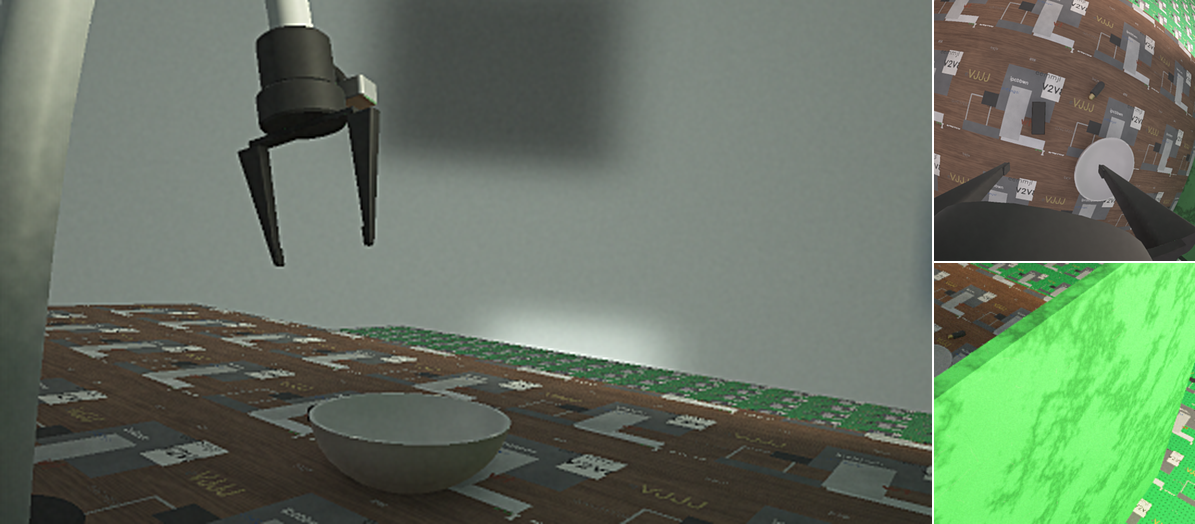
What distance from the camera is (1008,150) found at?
30.2 centimetres

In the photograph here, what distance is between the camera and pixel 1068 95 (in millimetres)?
319

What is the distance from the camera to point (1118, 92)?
350mm

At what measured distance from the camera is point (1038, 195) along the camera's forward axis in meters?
0.332

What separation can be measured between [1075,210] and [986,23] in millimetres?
505

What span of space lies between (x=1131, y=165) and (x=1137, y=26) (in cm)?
39.5

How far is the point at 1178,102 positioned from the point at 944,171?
714 mm

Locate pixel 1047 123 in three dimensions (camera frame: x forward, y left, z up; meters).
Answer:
(0.316, 0.036, 0.014)

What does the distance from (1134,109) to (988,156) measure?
1.220ft

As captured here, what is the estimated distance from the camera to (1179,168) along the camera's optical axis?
0.464 metres

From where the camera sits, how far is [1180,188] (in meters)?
0.492

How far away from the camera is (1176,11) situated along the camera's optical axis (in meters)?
1.121

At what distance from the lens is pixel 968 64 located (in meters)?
0.256

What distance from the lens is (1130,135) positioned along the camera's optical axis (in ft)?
1.228

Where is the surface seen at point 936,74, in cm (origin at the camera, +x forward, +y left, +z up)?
(23.7, 28.1, 12.5)

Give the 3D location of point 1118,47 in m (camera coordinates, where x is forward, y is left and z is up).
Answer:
(0.335, -0.142, 0.215)

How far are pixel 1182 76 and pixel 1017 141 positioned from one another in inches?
22.95
